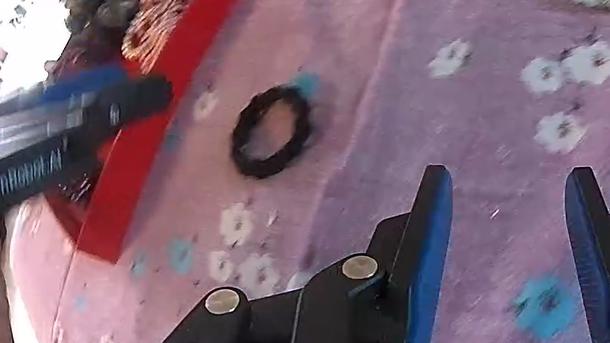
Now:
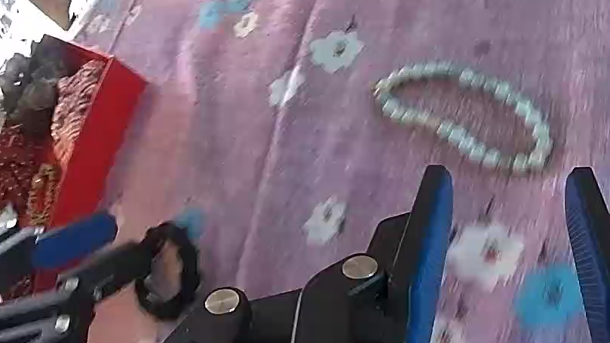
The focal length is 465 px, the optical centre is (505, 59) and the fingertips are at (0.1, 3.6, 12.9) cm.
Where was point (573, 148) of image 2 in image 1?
out of view
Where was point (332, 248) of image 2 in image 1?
[455, 79]
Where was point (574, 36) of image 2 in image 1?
out of view
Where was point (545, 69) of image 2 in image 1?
out of view
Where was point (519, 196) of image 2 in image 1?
out of view
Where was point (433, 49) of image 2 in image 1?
out of view
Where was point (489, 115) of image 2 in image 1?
out of view
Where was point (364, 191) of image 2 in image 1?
[487, 31]
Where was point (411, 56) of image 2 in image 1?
out of view
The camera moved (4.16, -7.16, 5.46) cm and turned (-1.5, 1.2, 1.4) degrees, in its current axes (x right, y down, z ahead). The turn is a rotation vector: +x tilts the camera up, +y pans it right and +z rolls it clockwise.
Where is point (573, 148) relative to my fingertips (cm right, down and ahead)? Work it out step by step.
Match in image 1: out of view, so can't triangulate
Depth ≈ 15.8 cm
Right of the camera = (x - centre x) × depth / focal length = (573 - 505) × 15.8 / 465 = 2.3 cm
Down from the camera = (y - centre y) × depth / focal length = (148 - 59) × 15.8 / 465 = 3.0 cm
From the fingertips = (right, down, depth) - fingertips = (2.3, 3.0, 15.8) - (0.1, 3.6, 12.9) = (2.2, -0.6, 2.9) cm
Would the fingertips close on that exact spot? no
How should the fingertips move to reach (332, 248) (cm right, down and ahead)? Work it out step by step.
Match in image 1: (455, 79)
Lens distortion: too large to triangulate
Depth ≈ 16.2 cm
Right of the camera ≈ -6.8 cm
Down from the camera ≈ 7.4 cm
From the fingertips = (right, down, depth) - fingertips = (-6.8, 7.4, 16.2) - (0.1, 3.6, 12.9) = (-6.9, 3.8, 3.3) cm
Would the fingertips close on that exact spot? no
